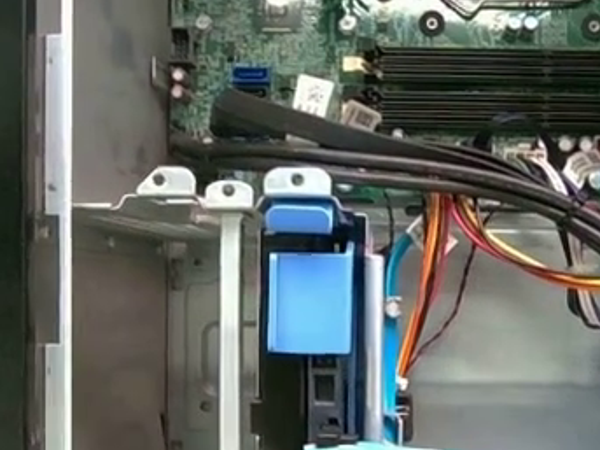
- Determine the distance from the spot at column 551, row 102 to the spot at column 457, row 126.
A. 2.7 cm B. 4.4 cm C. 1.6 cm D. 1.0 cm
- B. 4.4 cm
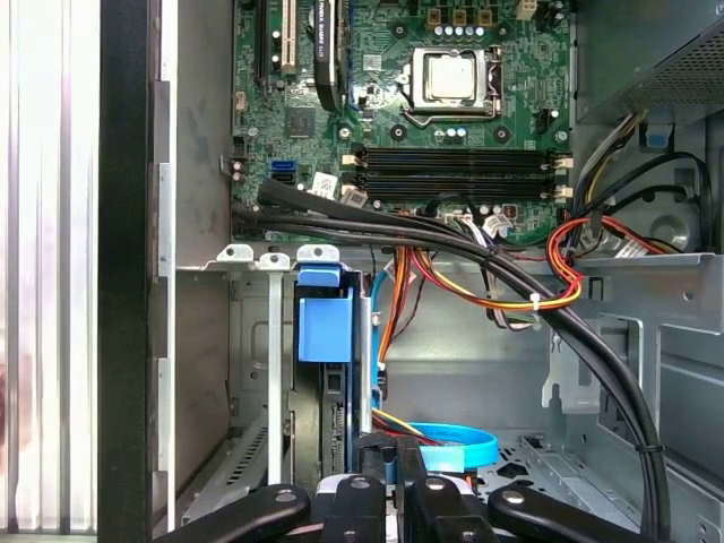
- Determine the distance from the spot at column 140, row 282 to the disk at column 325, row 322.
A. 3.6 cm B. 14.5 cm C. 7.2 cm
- C. 7.2 cm
